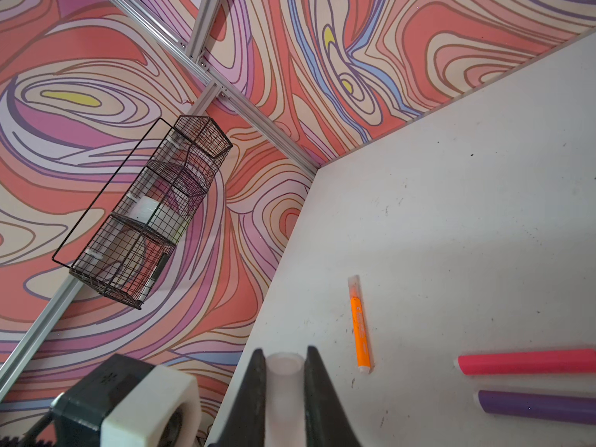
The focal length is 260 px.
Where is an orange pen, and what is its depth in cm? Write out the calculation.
Position in the image: (357, 313)
Endpoints: (351, 276), (365, 373)
Apparent size = sqrt((365 - 351)^2 + (373 - 276)^2) = 98 px
Actual size: about 13.4 cm
Depth = focal length * actual size / apparent size = 260 * 13.4 / 98 = 35.6 cm
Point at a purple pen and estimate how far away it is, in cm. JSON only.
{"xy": [512, 404], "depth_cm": 20.8}
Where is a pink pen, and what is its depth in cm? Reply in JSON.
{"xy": [588, 360], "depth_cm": 19.0}
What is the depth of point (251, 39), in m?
0.605
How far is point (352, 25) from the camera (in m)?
0.489
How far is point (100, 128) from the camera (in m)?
0.581
